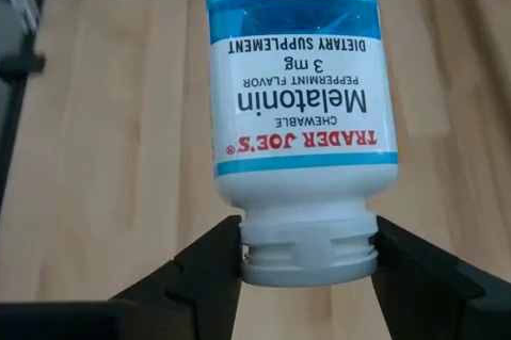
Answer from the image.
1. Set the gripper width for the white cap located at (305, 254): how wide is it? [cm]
1.5
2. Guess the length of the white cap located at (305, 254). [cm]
3.3
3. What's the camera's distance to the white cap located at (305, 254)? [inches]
3.3
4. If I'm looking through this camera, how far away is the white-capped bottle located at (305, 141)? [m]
0.082
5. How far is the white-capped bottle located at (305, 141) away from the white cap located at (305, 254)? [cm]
2.7
